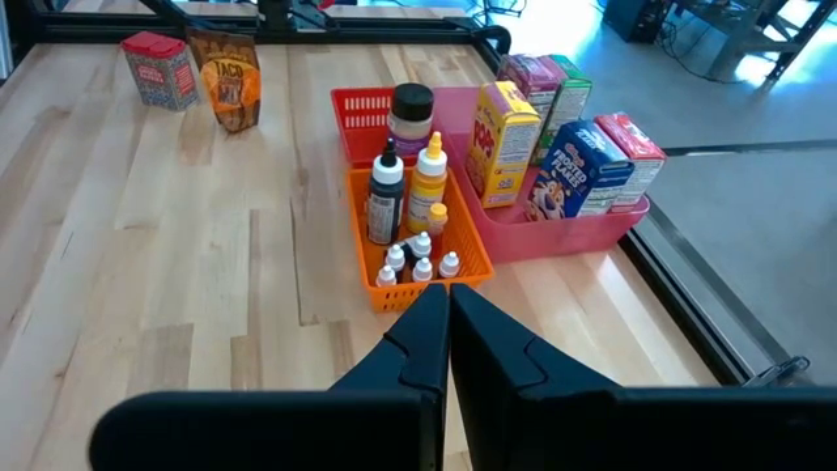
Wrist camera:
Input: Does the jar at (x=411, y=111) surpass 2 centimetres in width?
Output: Yes
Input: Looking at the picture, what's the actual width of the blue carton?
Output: 8.1 centimetres
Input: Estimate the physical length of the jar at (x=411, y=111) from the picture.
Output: 7.4 centimetres
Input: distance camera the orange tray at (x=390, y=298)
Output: 37.1 centimetres
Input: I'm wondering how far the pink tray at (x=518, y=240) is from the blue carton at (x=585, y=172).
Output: 8.9 centimetres
